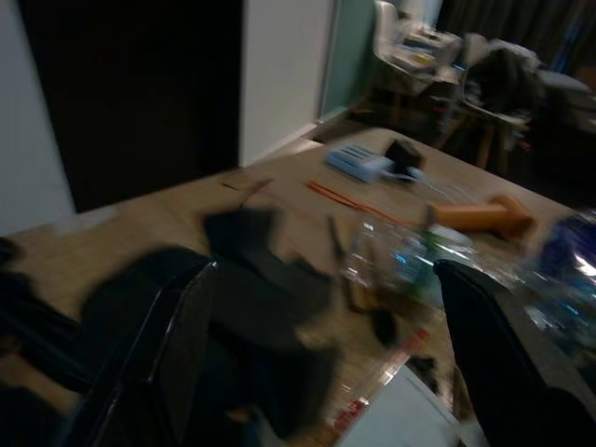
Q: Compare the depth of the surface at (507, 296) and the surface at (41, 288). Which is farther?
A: the surface at (41, 288)
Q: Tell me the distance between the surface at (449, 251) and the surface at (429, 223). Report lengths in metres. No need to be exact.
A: ~0.16 metres
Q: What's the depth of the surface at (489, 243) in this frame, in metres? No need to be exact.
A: ~0.44 metres
